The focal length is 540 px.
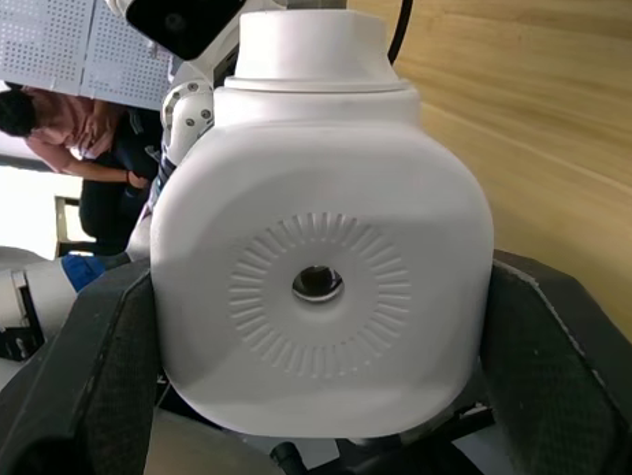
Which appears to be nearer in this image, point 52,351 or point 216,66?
point 52,351

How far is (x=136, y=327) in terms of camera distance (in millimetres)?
79

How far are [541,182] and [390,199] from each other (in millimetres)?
315

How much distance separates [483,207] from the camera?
0.09m

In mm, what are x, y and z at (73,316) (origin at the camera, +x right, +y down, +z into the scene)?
(-34, 11, 73)

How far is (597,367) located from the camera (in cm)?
6.5

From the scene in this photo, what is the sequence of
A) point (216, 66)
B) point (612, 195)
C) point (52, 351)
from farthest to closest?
point (612, 195), point (216, 66), point (52, 351)

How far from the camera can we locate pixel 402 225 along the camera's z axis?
0.08 metres

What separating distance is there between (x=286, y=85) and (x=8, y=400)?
0.191 feet

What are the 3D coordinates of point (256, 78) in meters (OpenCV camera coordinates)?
(-0.010, -0.026, 0.087)

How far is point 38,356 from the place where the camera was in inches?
2.59

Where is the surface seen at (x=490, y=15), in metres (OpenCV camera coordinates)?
(0.135, -0.171, 0.417)

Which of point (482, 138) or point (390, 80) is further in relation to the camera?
point (482, 138)

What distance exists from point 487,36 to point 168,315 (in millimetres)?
399

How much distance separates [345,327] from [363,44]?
0.05m

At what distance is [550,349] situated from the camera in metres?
0.07

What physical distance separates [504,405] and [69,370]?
0.217 ft

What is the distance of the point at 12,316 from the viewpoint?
1.092ft

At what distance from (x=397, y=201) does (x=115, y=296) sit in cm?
4.5

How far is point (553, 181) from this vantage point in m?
0.36

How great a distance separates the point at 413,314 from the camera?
0.296ft

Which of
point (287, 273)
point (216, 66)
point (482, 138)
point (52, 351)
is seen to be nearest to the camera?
point (52, 351)

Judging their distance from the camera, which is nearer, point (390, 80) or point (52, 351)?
point (52, 351)
